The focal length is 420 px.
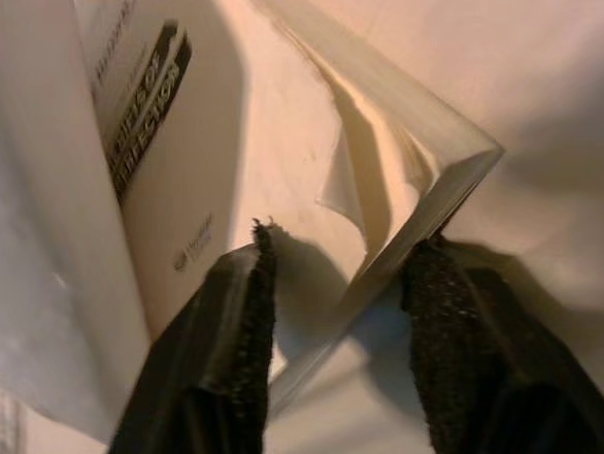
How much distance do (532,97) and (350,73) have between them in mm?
36

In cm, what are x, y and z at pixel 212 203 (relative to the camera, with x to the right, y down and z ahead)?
(-2.5, -0.7, 11.7)

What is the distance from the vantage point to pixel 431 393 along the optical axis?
8.3 cm

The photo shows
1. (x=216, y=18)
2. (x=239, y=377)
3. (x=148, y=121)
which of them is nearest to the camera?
(x=239, y=377)

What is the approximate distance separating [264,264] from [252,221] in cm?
2.7

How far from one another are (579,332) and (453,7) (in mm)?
70

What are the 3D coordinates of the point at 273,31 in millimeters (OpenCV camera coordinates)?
(-7, -46, 98)

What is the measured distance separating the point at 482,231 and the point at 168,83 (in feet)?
0.323

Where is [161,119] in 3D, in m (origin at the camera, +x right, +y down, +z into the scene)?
(-0.044, -0.034, 0.130)

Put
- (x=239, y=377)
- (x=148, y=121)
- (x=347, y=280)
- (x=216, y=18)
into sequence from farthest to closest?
(x=148, y=121)
(x=216, y=18)
(x=347, y=280)
(x=239, y=377)

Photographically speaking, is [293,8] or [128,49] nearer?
[293,8]

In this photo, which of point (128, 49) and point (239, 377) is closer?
point (239, 377)

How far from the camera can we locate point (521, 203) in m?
0.083

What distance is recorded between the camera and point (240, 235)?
4.31 inches

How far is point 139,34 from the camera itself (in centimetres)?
13.7

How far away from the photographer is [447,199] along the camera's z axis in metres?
0.086

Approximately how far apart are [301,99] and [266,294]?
0.043m

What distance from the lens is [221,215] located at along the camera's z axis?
0.376 feet

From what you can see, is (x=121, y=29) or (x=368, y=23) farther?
(x=121, y=29)

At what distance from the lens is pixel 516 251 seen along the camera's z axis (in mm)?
85

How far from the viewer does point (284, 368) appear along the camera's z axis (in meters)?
0.105

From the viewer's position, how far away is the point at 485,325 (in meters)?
0.066
